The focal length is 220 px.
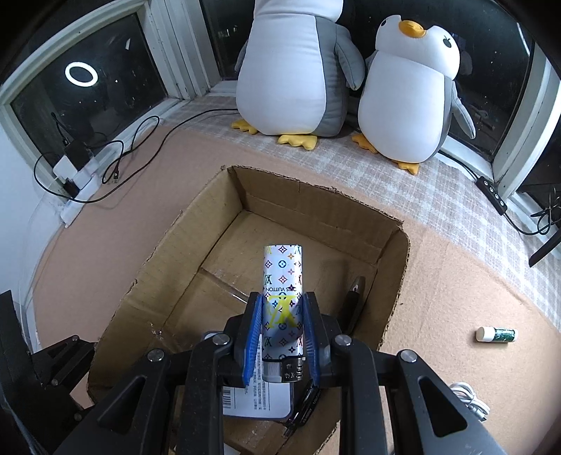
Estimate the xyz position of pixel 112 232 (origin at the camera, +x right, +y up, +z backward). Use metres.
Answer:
(-0.258, 0.015, -0.256)

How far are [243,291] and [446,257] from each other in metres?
0.214

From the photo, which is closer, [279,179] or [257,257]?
[279,179]

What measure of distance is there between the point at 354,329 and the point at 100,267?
329 millimetres

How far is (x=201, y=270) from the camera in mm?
204

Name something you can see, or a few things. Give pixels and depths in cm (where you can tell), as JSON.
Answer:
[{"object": "white cable", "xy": [469, 399]}, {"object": "white lighter", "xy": [283, 270], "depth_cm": 12.0}, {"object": "white cap", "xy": [482, 334]}, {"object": "box", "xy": [168, 266], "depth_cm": 16.9}]

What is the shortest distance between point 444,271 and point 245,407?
22.1 centimetres

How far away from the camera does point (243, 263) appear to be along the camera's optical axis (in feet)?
0.662

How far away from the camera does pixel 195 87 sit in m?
0.430

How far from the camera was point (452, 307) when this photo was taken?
159 millimetres

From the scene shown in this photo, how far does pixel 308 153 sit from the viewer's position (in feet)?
0.918

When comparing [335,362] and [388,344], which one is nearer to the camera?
[335,362]

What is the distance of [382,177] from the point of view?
24.7 centimetres

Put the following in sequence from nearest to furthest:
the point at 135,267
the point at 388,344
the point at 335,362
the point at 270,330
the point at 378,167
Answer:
the point at 335,362
the point at 270,330
the point at 388,344
the point at 135,267
the point at 378,167

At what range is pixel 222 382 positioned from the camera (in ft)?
0.204

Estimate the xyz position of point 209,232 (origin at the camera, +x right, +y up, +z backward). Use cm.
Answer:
(-7.0, 0.9, -20.2)

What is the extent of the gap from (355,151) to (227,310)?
0.855 feet

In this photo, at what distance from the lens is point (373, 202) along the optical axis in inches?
8.92
